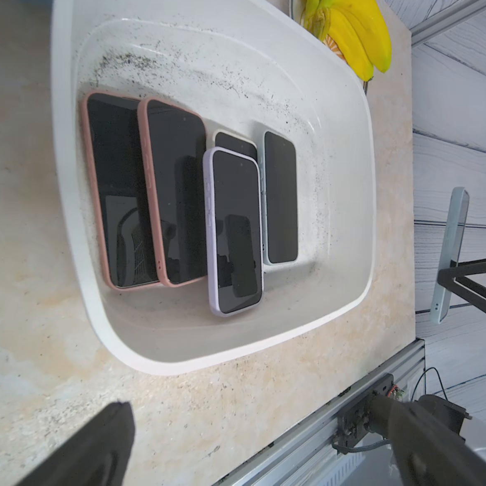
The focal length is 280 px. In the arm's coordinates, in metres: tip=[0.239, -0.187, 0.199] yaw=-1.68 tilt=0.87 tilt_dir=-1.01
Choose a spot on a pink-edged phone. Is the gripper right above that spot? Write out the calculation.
Pink-edged phone: pixel (112, 144)
Going straight down, the gripper lands at: (130, 336)
Error right in the image: about -0.001 m
Error up in the image: about 0.127 m
Image right, in the arm's axes = (cos(yaw), sin(yaw)) = (cos(-1.68), sin(-1.68)) = (-0.109, -0.994)
Image up, in the arm's axes = (-sin(yaw), cos(yaw)) = (0.994, -0.109)
Move = error right * image right + error up * image up = -0.001 * (-0.109, -0.994) + 0.127 * (0.994, -0.109) = (0.126, -0.013) m
Goal = tip + move = (0.239, -0.187) + (0.126, -0.013) = (0.365, -0.200) m
Length of the move = sqrt(0.126^2 + (-0.013)^2) = 0.127 m
Lined up (within 0.02 m)? 0.127 >= 0.02, so no
